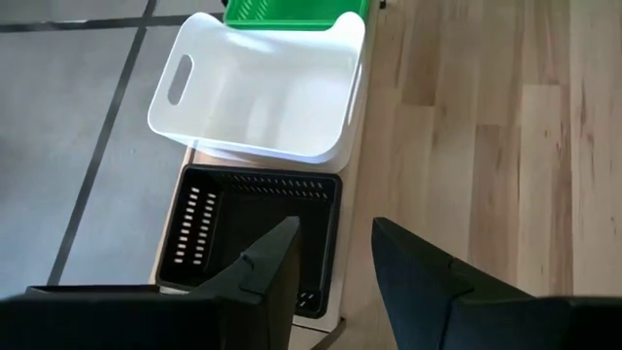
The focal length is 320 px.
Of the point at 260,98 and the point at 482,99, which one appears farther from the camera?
the point at 260,98

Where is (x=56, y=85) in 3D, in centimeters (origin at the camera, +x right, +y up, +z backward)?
(-158.8, 57.6, -192.6)

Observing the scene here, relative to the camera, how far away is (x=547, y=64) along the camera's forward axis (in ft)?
1.108

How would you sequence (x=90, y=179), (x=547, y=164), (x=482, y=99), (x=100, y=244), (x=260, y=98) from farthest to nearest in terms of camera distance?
(x=90, y=179) → (x=100, y=244) → (x=260, y=98) → (x=482, y=99) → (x=547, y=164)

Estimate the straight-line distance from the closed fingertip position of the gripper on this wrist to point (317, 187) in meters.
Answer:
0.177

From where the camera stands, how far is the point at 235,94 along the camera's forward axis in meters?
0.397

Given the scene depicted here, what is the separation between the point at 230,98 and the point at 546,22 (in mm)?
378

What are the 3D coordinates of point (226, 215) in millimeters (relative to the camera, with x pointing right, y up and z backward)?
(-95, -41, -345)

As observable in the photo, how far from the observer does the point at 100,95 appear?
1788mm

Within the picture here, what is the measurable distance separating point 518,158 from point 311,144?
21.6 centimetres

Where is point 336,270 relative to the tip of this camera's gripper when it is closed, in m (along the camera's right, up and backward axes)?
(0.011, -0.066, -0.180)

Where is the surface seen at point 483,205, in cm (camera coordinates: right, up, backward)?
(17.3, -2.8, -31.8)

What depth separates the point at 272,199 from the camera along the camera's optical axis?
1.116ft

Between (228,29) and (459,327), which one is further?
(228,29)

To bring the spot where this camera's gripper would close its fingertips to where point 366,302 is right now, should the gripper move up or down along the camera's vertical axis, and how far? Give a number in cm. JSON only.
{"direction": "down", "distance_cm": 10.9}

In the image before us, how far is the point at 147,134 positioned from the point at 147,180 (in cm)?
25.0

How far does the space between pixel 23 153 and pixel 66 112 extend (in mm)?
351

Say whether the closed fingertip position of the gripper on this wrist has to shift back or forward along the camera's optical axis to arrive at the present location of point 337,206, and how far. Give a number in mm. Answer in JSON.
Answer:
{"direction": "forward", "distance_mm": 146}

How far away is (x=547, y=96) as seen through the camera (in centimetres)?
32.9

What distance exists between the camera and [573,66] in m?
0.330

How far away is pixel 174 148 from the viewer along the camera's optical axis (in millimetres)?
1525

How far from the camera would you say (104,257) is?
1468 millimetres

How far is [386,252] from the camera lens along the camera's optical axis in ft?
0.294

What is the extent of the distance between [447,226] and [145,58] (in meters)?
1.952

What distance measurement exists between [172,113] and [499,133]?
0.351m

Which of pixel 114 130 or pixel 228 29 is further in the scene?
pixel 114 130

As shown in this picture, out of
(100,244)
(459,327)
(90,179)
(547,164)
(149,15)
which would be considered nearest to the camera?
(459,327)
